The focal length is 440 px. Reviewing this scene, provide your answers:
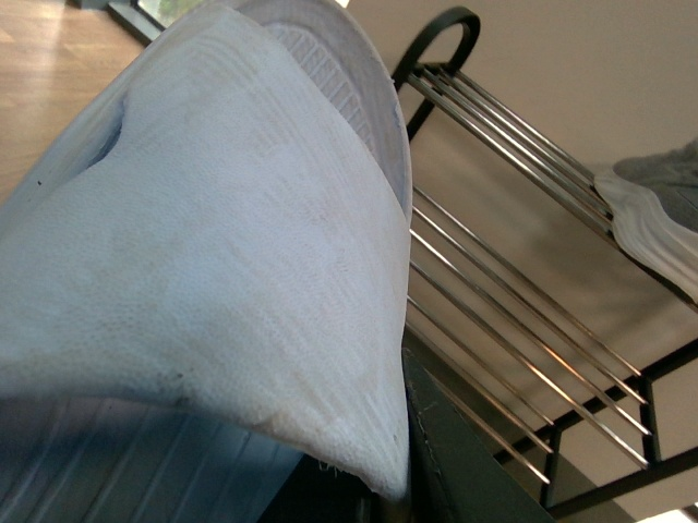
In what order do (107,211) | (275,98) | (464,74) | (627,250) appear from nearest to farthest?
(107,211) < (275,98) < (627,250) < (464,74)

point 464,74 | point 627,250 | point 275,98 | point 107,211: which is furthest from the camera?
point 464,74

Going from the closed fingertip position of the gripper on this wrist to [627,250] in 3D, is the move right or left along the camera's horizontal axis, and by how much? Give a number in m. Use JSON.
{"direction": "right", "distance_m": 0.226}

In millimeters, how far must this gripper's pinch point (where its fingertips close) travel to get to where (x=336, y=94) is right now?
76

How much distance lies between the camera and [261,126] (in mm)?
79

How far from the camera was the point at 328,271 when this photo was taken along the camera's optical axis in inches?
2.70

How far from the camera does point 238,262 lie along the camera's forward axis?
0.061 metres

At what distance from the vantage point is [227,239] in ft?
0.205

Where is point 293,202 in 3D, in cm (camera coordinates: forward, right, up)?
(7.2, -0.9, 1.1)

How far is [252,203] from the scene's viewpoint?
6.7 centimetres

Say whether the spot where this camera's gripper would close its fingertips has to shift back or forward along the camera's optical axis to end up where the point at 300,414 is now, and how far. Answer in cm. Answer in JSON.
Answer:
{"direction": "back", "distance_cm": 4.2}

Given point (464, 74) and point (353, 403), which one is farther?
point (464, 74)

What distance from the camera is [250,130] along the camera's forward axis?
7.7 cm

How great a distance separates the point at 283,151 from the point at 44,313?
0.146 ft

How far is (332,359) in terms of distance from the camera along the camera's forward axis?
6.3 centimetres

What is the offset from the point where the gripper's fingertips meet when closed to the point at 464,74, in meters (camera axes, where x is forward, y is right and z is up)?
(0.387, 0.122, 0.239)

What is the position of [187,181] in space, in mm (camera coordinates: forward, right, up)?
(66, -25, 13)

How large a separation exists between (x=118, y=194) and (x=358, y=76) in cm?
8.6

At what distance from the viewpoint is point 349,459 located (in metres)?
0.062

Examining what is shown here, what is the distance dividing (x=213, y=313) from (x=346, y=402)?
0.023 meters

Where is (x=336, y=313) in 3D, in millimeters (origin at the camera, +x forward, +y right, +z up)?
(67, -2, -7)

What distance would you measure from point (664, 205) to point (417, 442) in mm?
381

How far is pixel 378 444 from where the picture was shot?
0.066 meters

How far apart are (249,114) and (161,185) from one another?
0.078 ft

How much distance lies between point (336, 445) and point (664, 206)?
393mm

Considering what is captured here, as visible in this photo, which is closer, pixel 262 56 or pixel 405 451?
pixel 405 451
